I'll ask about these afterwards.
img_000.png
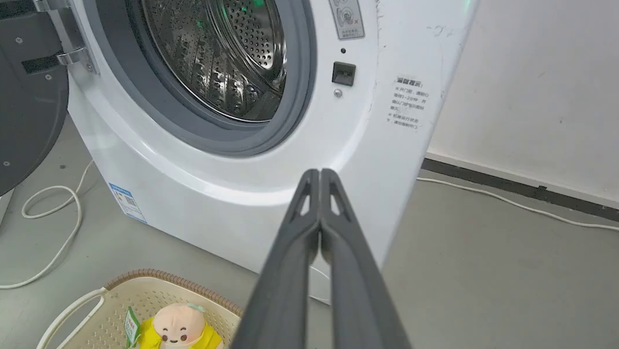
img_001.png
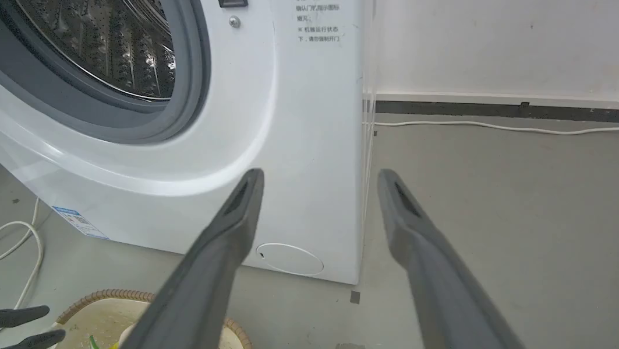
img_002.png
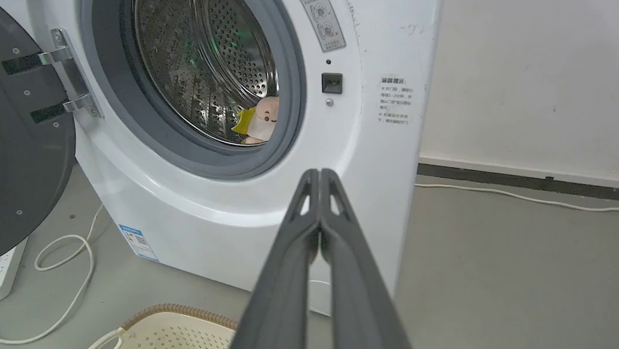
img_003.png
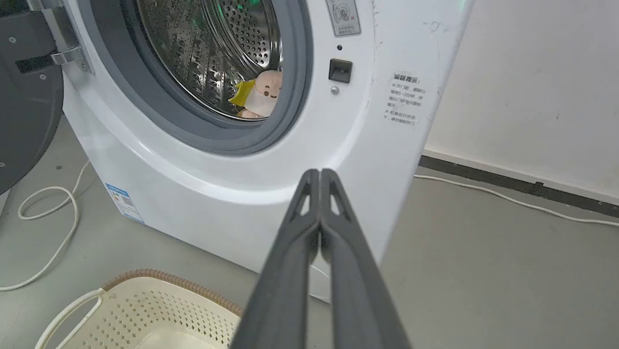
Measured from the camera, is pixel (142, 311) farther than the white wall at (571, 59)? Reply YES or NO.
NO
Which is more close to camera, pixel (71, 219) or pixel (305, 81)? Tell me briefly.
That's pixel (305, 81).
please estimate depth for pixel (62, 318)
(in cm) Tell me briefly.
Approximately 38.8 centimeters.
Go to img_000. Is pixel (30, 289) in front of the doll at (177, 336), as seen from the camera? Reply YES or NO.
NO
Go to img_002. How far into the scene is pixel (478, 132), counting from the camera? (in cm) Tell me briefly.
Maybe 76.7 centimeters.
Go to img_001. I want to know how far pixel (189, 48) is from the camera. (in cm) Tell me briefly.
26.9 centimeters from the camera.
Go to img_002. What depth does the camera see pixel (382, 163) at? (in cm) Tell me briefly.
33.2 centimeters from the camera.
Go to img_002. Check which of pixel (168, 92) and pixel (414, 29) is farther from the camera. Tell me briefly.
Pixel (168, 92), it's more distant.
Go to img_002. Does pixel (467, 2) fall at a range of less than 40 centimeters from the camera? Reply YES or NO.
NO
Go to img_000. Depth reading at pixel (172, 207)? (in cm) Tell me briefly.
It's 58.2 centimeters away.
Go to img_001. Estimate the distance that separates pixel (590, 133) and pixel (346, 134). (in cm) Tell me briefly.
About 86.2 centimeters, straight-line.
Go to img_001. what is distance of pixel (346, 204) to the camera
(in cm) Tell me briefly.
About 33.5 centimeters from the camera.
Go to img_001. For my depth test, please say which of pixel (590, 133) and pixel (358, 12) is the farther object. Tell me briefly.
Pixel (590, 133), I'd say.
